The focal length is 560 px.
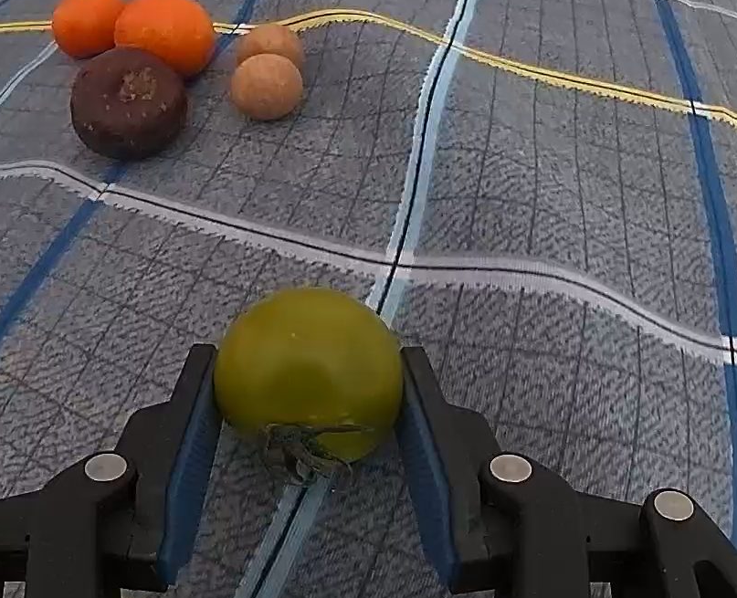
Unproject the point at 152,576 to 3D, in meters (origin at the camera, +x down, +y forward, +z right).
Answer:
(0.040, 0.067, -0.028)

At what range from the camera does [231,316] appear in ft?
0.487

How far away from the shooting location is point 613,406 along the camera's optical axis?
0.130m

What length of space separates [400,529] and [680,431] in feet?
0.239

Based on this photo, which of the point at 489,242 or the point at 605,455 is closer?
the point at 605,455

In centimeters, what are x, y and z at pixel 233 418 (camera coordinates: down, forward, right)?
(2.5, 10.9, -2.6)

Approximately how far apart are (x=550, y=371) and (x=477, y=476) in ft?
0.192

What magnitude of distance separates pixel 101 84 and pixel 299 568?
0.533 ft

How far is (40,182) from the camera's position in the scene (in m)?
0.178

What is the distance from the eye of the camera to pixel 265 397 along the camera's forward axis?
104 mm

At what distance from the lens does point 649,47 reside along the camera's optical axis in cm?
21.6

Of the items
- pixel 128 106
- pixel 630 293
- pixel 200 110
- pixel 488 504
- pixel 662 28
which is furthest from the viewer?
pixel 662 28

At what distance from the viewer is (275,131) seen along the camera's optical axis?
191mm

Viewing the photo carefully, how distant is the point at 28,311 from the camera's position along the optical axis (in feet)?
0.490

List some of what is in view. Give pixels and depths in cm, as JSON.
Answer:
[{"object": "green fruit", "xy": [308, 372], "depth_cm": 10.3}, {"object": "plaid cloth", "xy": [577, 162], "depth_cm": 17.6}]

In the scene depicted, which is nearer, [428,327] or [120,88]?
[428,327]

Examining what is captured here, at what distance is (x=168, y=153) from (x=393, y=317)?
102 millimetres

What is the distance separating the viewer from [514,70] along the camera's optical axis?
0.673 feet
